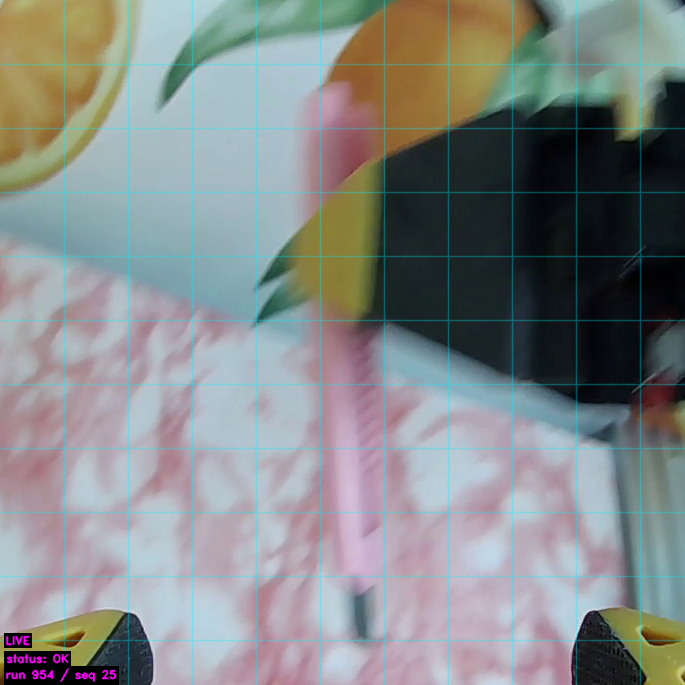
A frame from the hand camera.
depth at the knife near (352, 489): 6.4 inches
